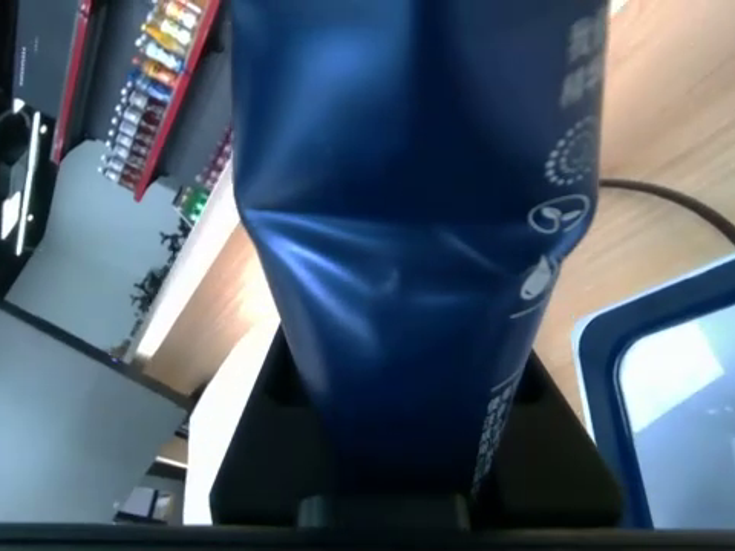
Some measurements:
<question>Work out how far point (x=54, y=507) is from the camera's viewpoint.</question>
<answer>~76.0 cm.</answer>
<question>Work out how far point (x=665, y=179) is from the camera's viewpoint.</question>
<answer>~25.9 cm.</answer>
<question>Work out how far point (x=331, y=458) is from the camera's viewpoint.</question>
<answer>~6.9 cm.</answer>
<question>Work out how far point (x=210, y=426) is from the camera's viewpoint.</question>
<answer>~36.8 cm.</answer>
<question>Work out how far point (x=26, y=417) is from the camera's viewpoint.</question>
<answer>~61.3 cm.</answer>
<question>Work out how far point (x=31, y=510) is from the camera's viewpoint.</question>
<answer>~76.4 cm.</answer>
